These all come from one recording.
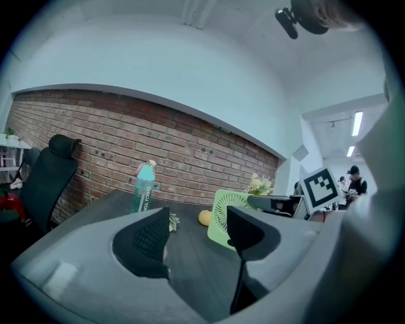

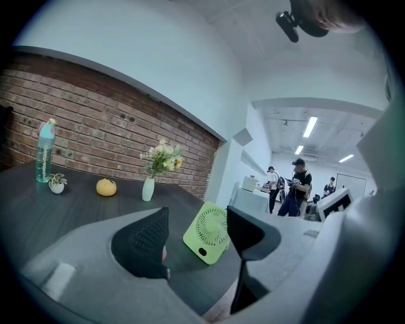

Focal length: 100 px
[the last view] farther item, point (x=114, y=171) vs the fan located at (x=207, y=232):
Point (x=114, y=171)
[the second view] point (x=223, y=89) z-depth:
103.8 cm
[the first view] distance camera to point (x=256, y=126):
80.6 cm
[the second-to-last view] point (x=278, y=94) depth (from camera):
106.2 cm
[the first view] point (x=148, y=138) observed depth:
62.3 cm
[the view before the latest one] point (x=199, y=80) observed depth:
61.2 cm
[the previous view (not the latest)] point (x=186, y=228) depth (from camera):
38.7 cm
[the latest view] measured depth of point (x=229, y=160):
124.6 cm
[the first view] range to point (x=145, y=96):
53.4 cm
